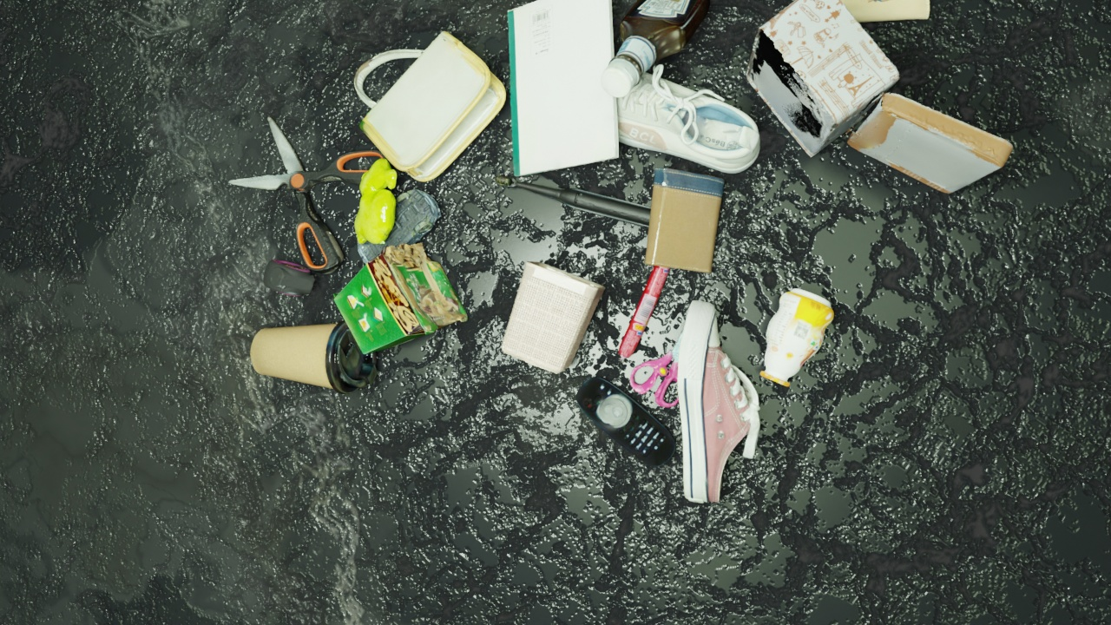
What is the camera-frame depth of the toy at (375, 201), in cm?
97.3
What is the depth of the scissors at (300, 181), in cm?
103.0
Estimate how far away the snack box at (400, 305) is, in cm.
97.2
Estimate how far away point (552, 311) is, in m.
0.90
